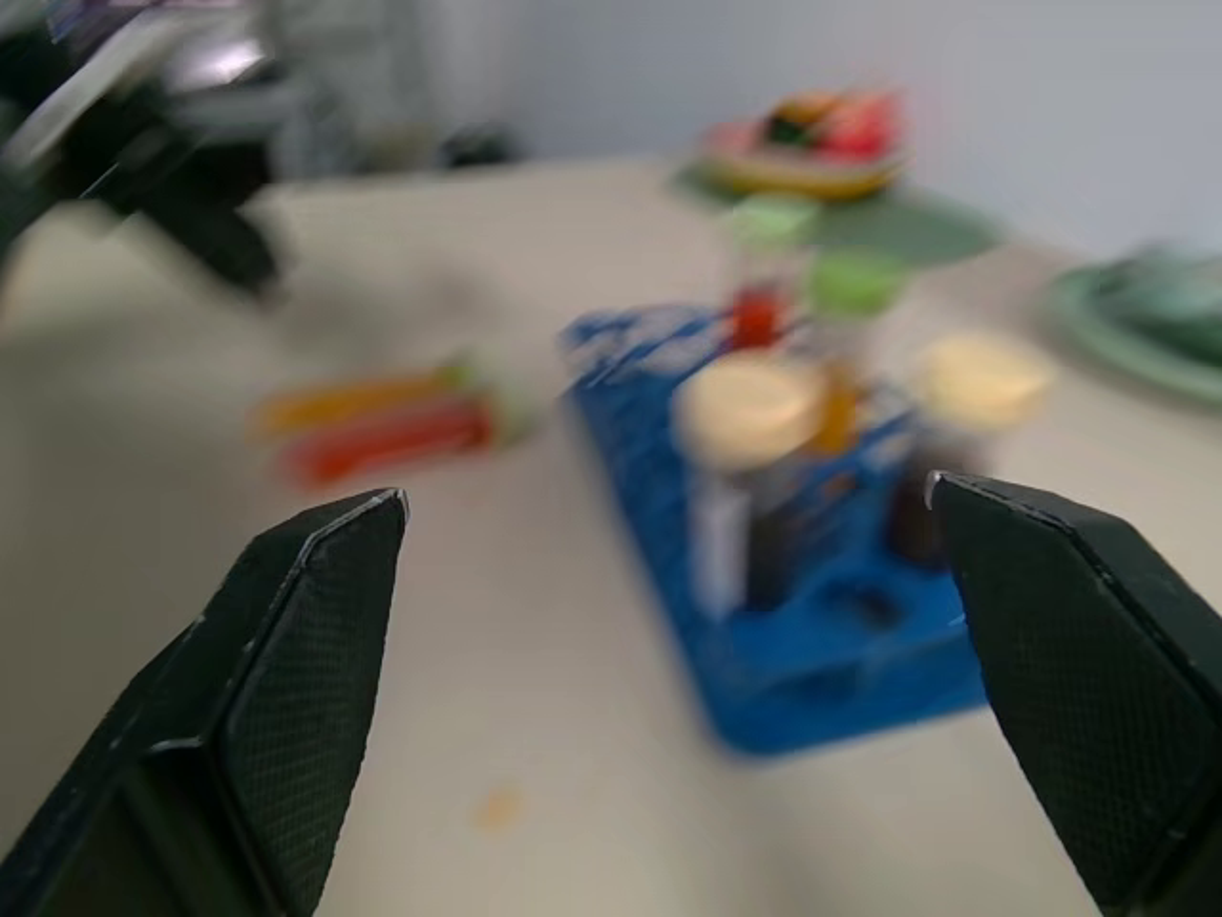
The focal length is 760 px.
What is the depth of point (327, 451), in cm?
34.8
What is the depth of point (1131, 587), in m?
0.066
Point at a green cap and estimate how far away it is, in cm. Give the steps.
Position in the image: (854, 285)
Opposite edges: (810, 284), (904, 284)
Size in pixels = 904 - 810 = 94 px
True size ≈ 3.2 cm
Distance = focal length × true size / size in pixels = 760 × 3.2 / 94 = 25.9 cm
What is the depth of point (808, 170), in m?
0.708
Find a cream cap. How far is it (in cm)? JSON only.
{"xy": [749, 409], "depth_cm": 19.2}
